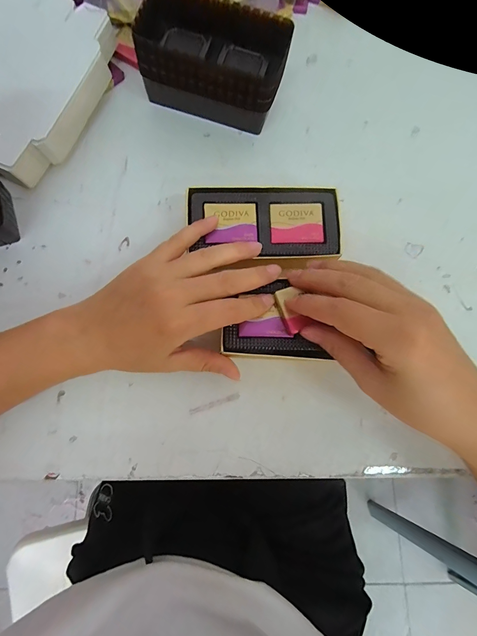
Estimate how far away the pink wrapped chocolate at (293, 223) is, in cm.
23.5
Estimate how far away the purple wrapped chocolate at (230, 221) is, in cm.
23.3
